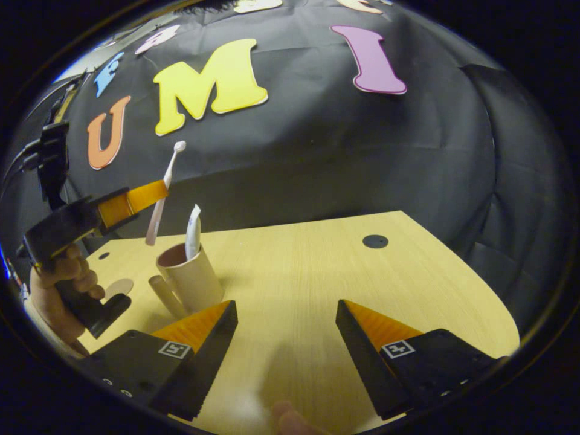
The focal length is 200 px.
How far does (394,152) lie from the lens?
42.6cm

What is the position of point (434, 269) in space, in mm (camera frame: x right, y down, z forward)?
(257, 102, 261)

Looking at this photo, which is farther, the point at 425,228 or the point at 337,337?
the point at 425,228

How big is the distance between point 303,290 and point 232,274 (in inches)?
5.66

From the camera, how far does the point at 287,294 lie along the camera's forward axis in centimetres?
28.0

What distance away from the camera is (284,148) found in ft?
1.424

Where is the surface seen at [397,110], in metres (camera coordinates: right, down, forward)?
(0.279, -0.314, 0.373)

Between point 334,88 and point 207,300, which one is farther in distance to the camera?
point 334,88

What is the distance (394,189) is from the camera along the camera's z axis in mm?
472

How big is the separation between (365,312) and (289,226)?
16.00 inches

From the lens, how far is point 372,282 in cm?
27.3

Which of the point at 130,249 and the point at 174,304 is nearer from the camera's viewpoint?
the point at 174,304

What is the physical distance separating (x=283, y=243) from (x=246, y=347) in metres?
0.277

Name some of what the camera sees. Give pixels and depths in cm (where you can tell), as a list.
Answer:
- beige cup [191, 281]: 23.0 cm
- toothbrush [166, 179]
- white toothpaste tube [193, 225]: 22.6 cm
- round brown coaster [119, 287]
- light wooden desktop [307, 266]: 34.3 cm

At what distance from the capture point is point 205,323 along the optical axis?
100mm

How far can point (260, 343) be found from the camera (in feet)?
0.630

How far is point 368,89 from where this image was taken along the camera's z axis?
34.8cm

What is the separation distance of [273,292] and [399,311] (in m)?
0.195
